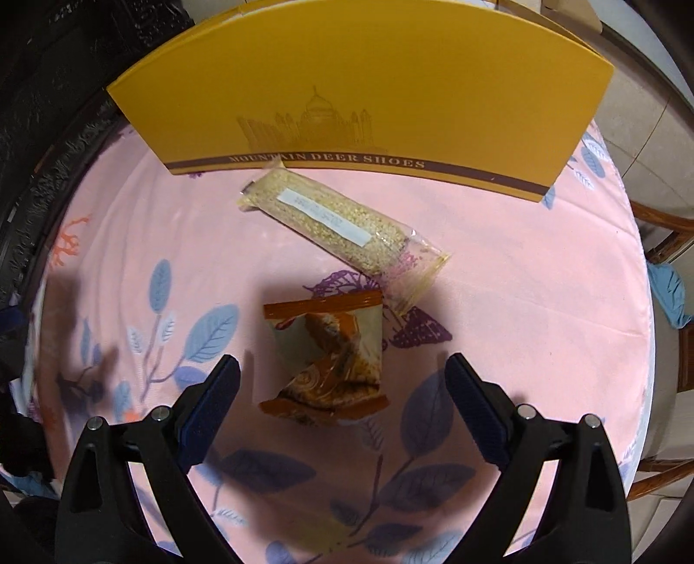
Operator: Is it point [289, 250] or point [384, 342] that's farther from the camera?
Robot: Of point [289, 250] and point [384, 342], the more distant from the viewpoint is point [289, 250].
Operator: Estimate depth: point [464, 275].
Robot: The z-distance from the camera to point [464, 275] is 13.8 centimetres.
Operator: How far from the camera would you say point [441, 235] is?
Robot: The depth of point [441, 235] is 14.9 centimetres.
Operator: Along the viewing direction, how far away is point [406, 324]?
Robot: Relative to the camera, point [406, 324] sits at a depth of 13.3 centimetres.
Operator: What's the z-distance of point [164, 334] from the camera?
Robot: Point [164, 334] appears at a camera distance of 14.9 centimetres.
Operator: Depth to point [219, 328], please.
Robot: The z-distance from the camera to point [219, 328] is 14.6 centimetres.
